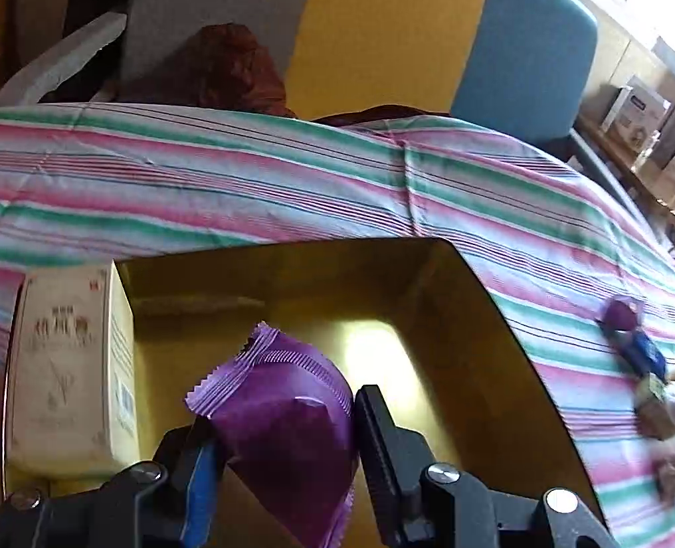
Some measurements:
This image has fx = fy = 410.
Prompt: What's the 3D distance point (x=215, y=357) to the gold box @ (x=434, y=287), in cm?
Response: Approx. 16.0 centimeters.

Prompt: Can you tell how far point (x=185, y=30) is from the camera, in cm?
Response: Approx. 70.6 centimeters.

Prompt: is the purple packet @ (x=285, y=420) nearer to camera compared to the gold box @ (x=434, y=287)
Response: Yes.

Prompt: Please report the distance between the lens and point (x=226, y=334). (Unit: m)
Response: Approx. 0.239 meters.

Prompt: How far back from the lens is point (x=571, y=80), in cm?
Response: Approx. 84.6 centimeters.

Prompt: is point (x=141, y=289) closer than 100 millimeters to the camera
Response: No.

